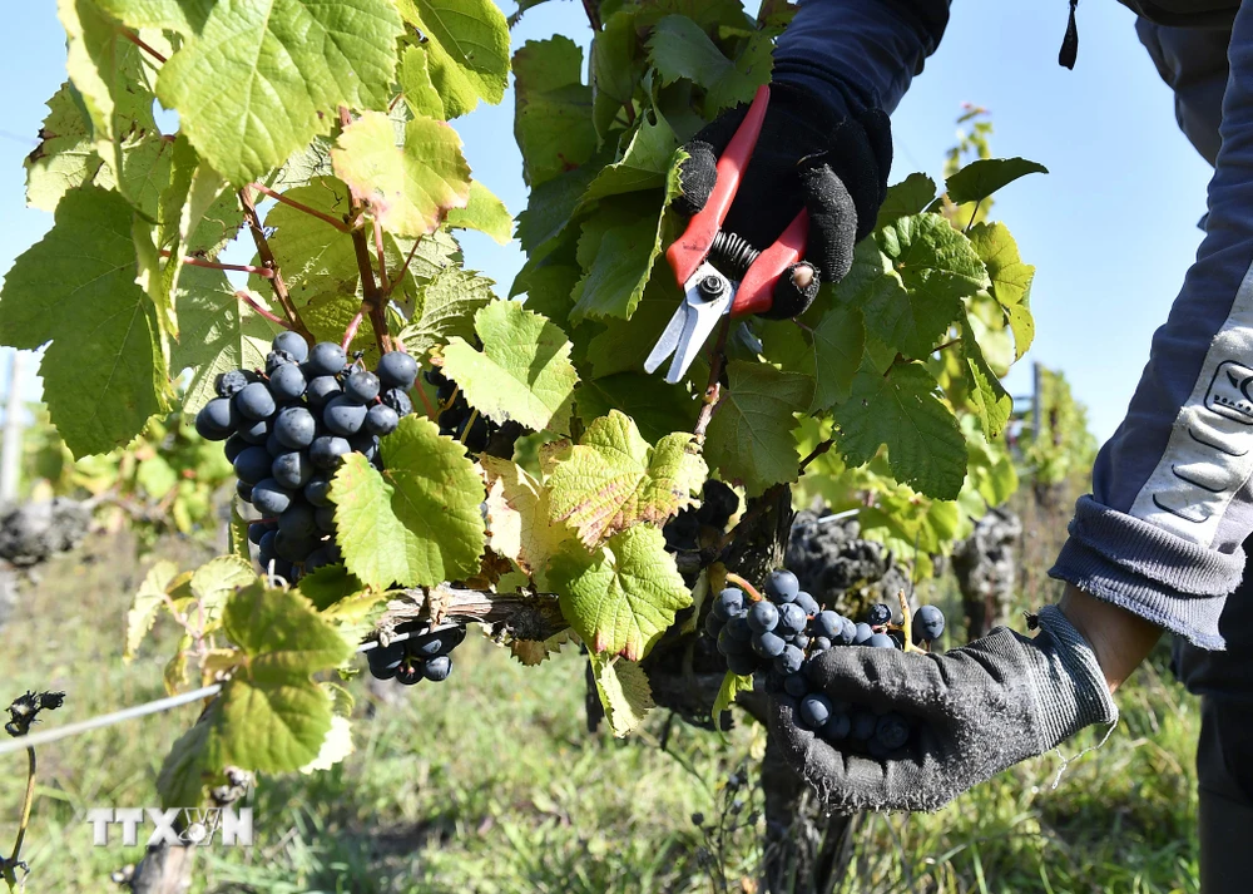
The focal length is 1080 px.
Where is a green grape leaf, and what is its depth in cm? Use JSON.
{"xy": [259, 695], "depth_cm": 48.7}
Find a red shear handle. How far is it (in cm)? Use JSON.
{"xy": [721, 194], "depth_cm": 67.5}
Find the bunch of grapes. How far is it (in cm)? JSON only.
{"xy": [303, 440], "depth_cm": 54.0}
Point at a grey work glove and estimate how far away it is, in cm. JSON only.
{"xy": [951, 714], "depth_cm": 62.3}
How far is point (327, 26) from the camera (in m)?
0.51
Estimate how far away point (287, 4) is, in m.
0.51
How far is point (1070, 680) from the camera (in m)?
0.64
